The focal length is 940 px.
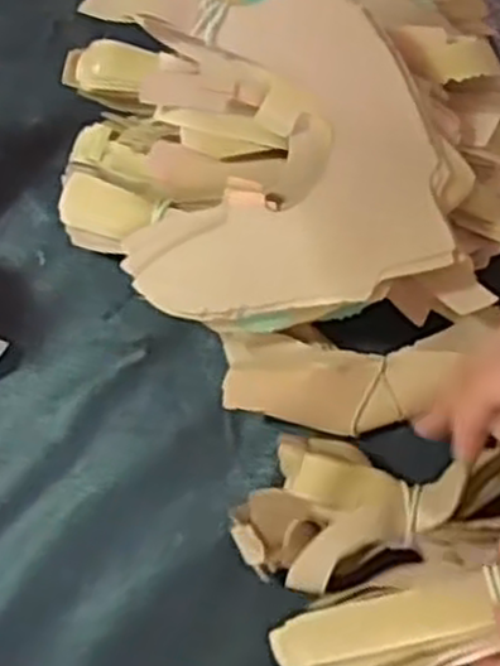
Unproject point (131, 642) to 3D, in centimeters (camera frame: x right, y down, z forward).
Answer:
(-5.2, 14.2, 48.7)

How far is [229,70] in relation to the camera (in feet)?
1.501

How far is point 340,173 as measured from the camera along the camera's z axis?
456 millimetres

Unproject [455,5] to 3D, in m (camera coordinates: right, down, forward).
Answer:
(0.116, -0.187, 0.508)

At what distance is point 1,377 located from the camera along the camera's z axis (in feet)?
1.767

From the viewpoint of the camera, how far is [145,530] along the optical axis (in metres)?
0.503

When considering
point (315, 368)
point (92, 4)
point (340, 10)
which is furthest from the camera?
point (92, 4)

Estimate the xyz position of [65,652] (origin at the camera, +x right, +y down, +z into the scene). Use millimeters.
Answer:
(-83, 146, 493)

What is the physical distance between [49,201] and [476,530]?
11.91 inches

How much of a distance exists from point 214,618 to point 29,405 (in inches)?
5.82

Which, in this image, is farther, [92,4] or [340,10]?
[92,4]

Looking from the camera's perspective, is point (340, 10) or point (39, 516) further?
point (39, 516)

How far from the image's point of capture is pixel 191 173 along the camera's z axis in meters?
0.490

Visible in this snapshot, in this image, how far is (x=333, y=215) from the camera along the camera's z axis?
455 mm

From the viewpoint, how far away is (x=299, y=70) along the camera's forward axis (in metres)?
0.451

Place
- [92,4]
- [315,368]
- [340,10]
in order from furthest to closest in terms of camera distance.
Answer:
[92,4] → [315,368] → [340,10]

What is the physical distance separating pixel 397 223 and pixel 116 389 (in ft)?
0.578

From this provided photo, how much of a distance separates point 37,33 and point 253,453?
0.301 metres

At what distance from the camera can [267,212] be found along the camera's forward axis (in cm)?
46.3

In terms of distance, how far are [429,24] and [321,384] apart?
19.6 cm

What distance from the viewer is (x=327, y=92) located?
452mm
